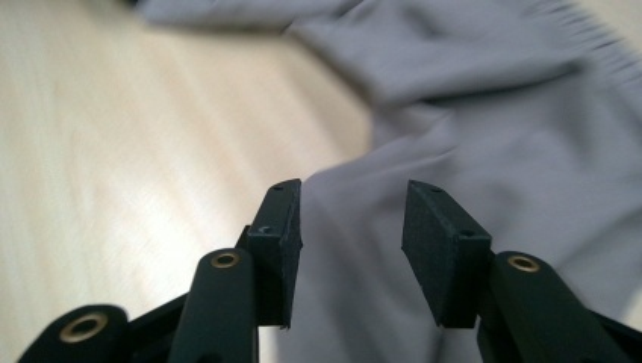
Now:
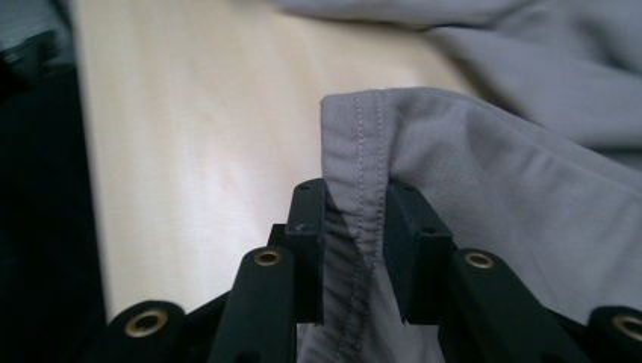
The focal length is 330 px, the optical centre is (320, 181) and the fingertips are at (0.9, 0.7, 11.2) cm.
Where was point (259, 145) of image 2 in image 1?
[133, 158]
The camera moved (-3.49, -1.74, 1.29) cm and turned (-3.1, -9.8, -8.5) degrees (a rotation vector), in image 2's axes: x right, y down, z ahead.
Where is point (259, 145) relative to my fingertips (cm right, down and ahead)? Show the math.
Match in image 1: (133, 158)
Lens distortion: small
With the camera's turn undone = (133, 158) rotated by (3.1, 9.8, 8.5) degrees = (207, 121)
Disparity in x = 207 − 259 = -52 px
Pixels from centre = 207 − 320 = -113 px
Depth = (focal length × move right − pixels from centre × move ahead) ÷ disparity = (330 × (-3.49) − (-113) × 1.29) ÷ (-52) = (-1151.7 − (-145.77)) ÷ (-52) = -1005.93 ÷ (-52) = 19.3 cm
Right of the camera = (x − centre x) × depth ÷ focal length = (259 − 320) × 19.3 ÷ 330 = -3.6 cm
Down from the camera = (y − centre y) × depth ÷ focal length = (145 − 181) × 19.3 ÷ 330 = -2.1 cm
From the fingertips = (right, down, depth) − fingertips = (-3.6, -2.1, 19.3) − (0.9, 0.7, 11.2) = (-4.5, -2.8, 8.1) cm
Would closing now pinch that exact spot? no
